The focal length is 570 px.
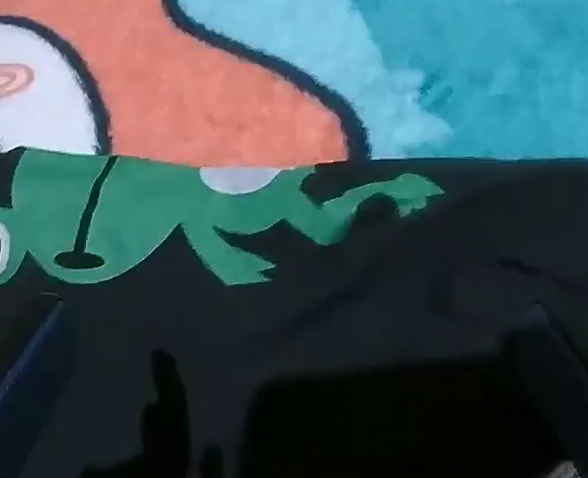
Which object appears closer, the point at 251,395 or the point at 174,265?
the point at 251,395

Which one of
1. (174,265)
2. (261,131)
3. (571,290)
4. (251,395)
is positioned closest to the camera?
(571,290)

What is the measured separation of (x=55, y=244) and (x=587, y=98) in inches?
8.52

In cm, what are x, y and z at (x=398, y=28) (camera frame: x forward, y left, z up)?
(22.6, -4.5, 8.9)

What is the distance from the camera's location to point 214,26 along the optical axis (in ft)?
0.789

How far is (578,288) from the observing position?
5.54 inches

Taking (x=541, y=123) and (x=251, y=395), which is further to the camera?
(x=541, y=123)

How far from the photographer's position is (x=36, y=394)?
90 millimetres

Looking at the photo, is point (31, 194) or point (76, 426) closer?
point (76, 426)

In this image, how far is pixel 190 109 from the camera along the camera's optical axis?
0.228 meters

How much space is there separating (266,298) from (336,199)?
38 millimetres

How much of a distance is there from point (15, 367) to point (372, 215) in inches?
4.45

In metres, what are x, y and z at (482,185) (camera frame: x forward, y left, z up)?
(0.158, -0.055, 0.014)

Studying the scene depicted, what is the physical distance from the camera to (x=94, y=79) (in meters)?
0.240

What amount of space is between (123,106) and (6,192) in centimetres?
6.4

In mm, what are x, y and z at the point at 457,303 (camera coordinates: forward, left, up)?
(152, -45, -19)

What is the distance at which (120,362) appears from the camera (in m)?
0.178

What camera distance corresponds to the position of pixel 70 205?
0.203 metres

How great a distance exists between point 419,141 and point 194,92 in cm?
9.6

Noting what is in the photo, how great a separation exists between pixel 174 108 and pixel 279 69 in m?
0.048

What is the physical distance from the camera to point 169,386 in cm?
17.0

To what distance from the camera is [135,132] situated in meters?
0.228

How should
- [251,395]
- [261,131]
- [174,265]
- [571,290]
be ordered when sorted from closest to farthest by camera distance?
[571,290] < [251,395] < [174,265] < [261,131]
